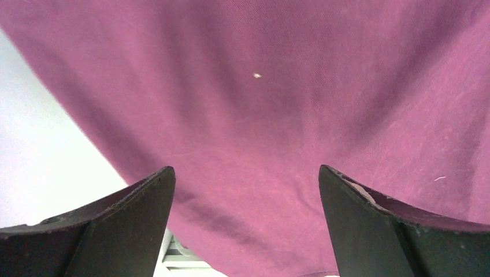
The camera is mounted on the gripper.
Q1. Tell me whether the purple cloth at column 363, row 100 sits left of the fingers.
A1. No

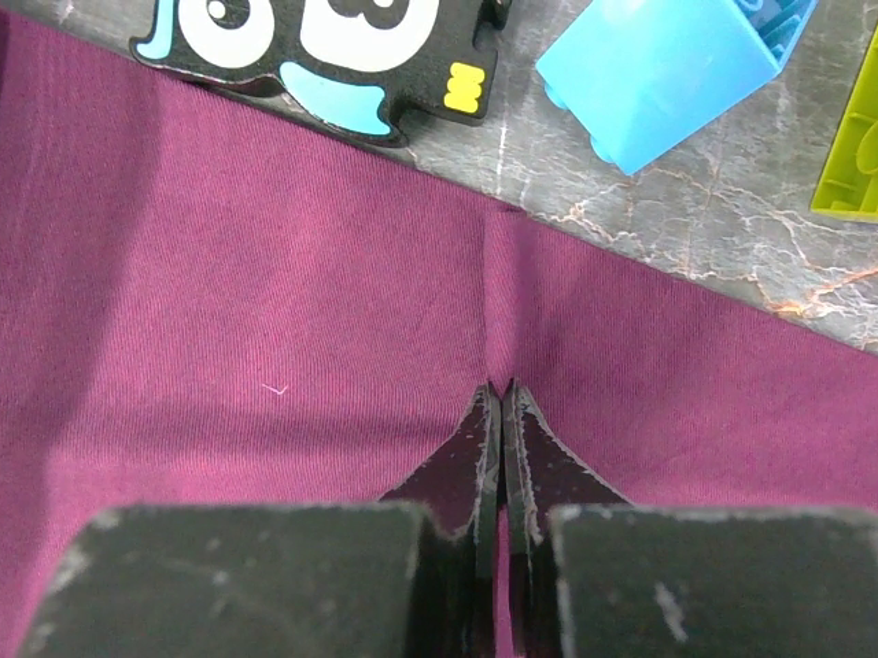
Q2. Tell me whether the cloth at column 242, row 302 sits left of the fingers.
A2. Yes

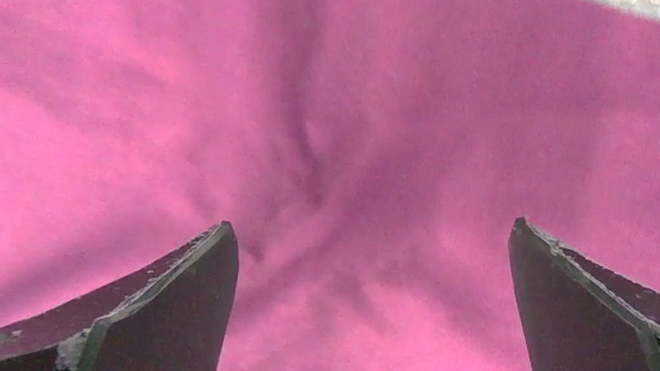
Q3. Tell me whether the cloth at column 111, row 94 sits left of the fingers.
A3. Yes

